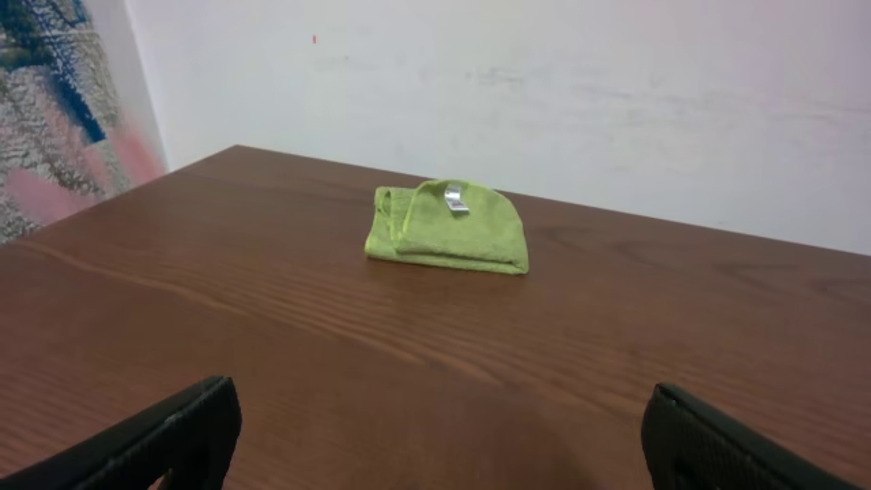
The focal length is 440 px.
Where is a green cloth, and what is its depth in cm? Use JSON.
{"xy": [428, 236], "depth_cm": 44.7}
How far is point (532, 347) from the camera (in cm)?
35.8
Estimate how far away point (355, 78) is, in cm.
65.0
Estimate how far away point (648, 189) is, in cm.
60.0
